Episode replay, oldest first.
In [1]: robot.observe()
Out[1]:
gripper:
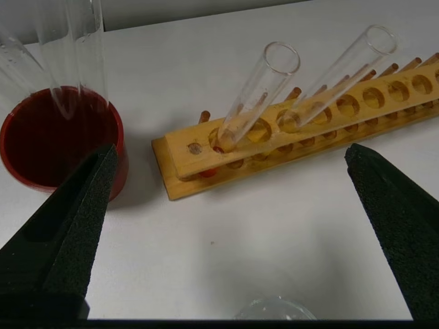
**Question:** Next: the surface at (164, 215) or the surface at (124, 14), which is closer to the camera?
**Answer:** surface at (164, 215)

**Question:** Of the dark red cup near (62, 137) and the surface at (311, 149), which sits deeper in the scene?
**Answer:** surface at (311, 149)

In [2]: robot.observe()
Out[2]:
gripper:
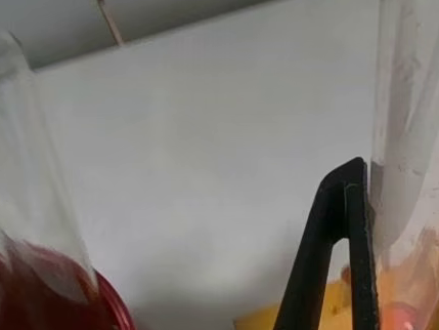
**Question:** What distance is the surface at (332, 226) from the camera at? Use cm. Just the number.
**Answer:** 11.7

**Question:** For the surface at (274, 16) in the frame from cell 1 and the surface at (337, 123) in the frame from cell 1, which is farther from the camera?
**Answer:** surface at (274, 16) in the frame from cell 1

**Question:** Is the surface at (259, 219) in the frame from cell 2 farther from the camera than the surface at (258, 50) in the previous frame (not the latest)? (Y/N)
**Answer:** N.

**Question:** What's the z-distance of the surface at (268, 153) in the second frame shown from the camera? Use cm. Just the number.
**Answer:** 31.6

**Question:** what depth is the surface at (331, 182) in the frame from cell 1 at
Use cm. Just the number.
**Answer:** 32.9

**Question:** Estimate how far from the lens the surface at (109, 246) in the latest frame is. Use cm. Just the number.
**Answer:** 30.7

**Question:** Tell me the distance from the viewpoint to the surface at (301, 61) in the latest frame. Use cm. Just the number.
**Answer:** 33.6

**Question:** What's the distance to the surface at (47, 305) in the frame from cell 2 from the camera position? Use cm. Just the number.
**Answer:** 21.7

